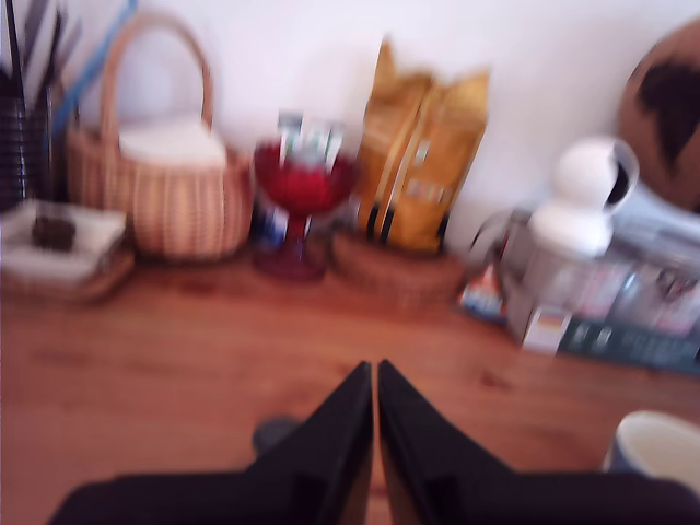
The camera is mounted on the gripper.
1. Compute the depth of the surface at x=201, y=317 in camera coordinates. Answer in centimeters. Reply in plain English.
The estimated depth of the surface at x=201, y=317 from the camera is 47.8cm.
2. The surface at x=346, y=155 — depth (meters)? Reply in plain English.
The estimated depth of the surface at x=346, y=155 from the camera is 0.615m.
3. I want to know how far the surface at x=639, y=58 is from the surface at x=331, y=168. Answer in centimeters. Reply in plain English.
The Euclidean distance from the surface at x=639, y=58 to the surface at x=331, y=168 measures 42.7cm.
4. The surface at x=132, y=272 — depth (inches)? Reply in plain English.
Looking through the camera, the surface at x=132, y=272 is about 20.8in away.
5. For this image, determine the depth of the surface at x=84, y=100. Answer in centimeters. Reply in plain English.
In this image, the depth of the surface at x=84, y=100 is roughly 62.8cm.
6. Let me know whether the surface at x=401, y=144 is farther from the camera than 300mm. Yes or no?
yes
